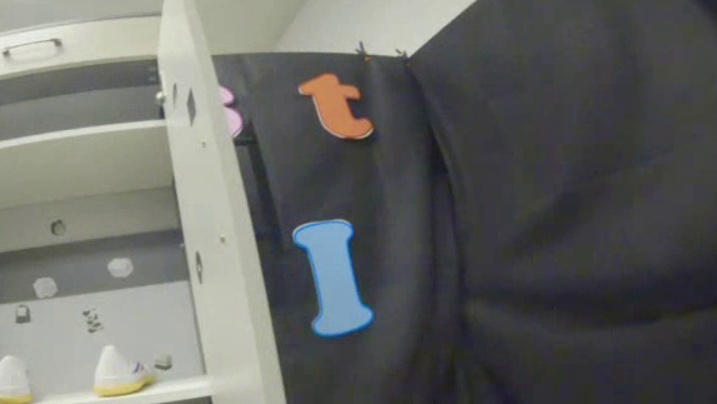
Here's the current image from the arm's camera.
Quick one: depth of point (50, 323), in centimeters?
55.6 centimeters

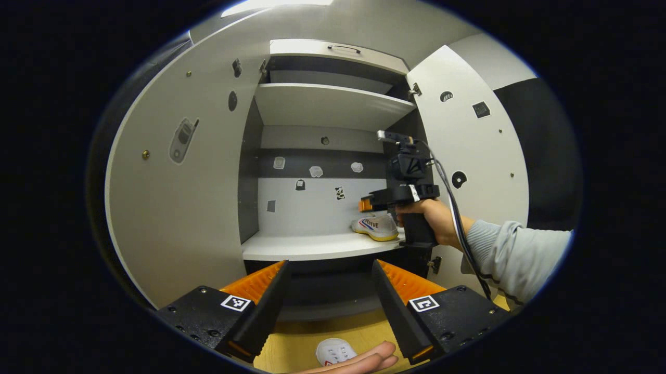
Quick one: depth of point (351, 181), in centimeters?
59.3 centimeters

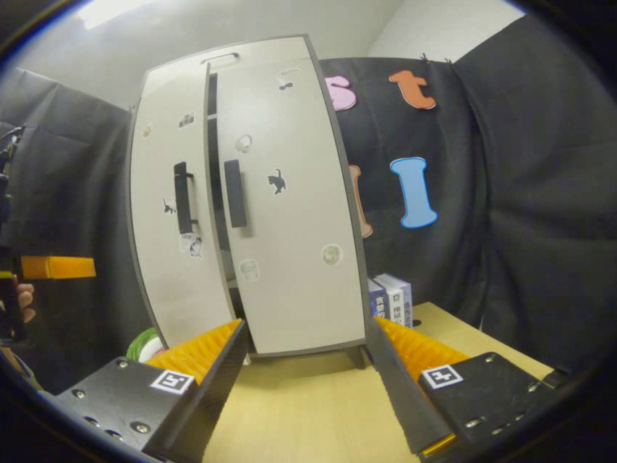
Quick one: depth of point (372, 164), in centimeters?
84.2 centimeters

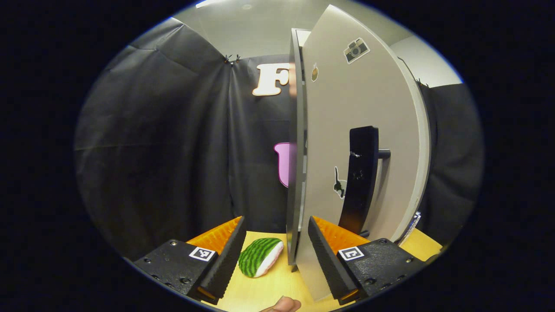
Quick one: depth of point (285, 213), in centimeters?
83.4 centimeters

